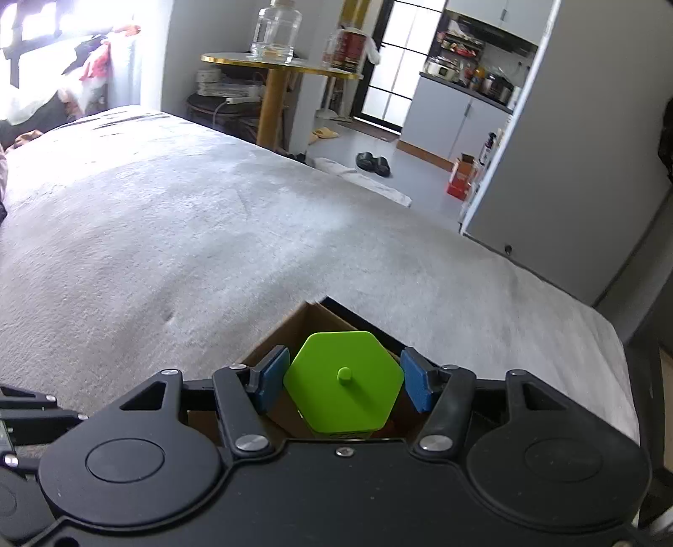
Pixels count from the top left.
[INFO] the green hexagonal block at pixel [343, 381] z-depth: 0.13 m
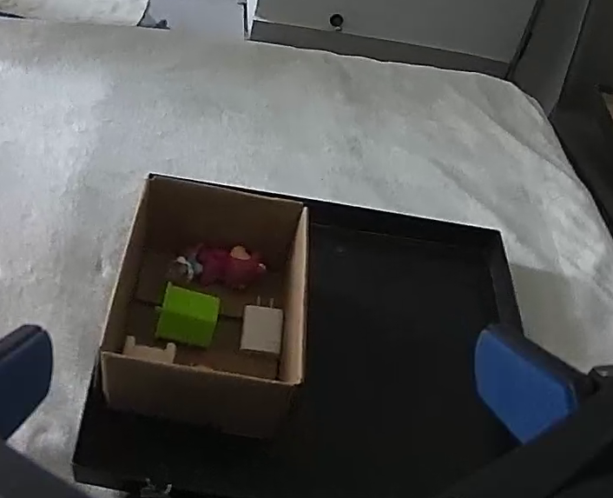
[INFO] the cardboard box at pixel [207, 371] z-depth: 0.47 m
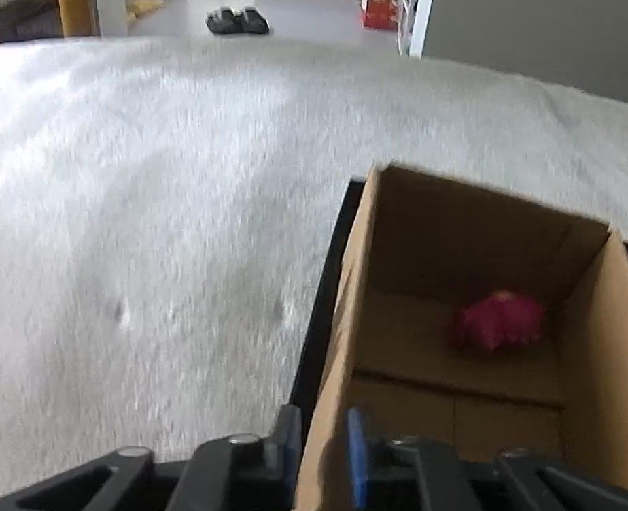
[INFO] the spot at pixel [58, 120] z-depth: 0.54 m
